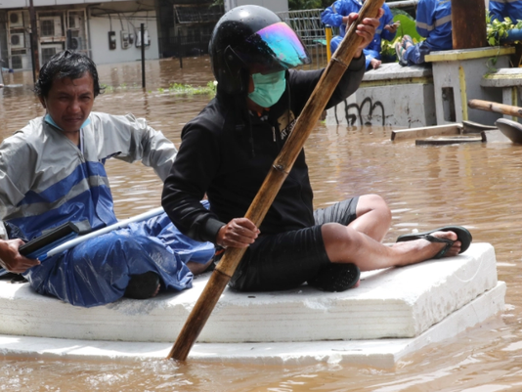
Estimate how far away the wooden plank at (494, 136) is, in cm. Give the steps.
Endpoints: (482, 140), (511, 140)
True span ≈ 31.0 cm
Span in pixels = 511 − 482 = 29 px
Focal length ≈ 920 px
Distance from the camera = focal length × true span ÷ span in pixels = 920 × 31.0 ÷ 29 = 983.4 cm
